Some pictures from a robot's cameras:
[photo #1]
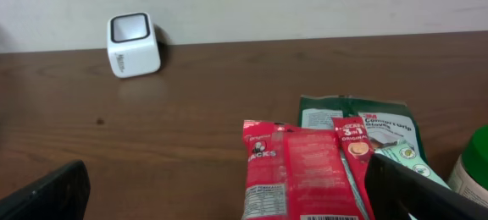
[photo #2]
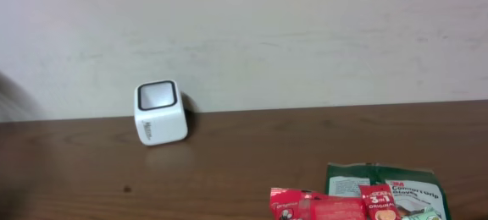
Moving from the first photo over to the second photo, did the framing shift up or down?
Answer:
up
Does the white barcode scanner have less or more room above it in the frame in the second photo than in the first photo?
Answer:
more
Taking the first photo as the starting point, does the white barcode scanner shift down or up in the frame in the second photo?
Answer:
down
